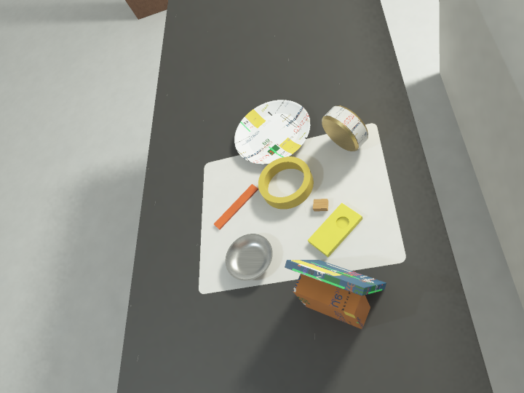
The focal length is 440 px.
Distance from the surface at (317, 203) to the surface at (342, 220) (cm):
5.5
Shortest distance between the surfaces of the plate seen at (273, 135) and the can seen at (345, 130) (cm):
4.0
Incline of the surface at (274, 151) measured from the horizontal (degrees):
1
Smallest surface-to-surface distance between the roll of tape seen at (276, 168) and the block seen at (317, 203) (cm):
1.7
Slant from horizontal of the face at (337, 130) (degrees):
90
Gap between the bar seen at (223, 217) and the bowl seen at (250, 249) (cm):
5.5
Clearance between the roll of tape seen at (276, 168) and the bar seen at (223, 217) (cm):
0.7
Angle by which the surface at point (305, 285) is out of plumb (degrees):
90
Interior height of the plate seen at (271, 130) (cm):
1.1
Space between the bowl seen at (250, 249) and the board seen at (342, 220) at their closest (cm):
6.1
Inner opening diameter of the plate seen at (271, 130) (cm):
15.6
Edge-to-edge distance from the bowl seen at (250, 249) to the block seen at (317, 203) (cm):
9.6
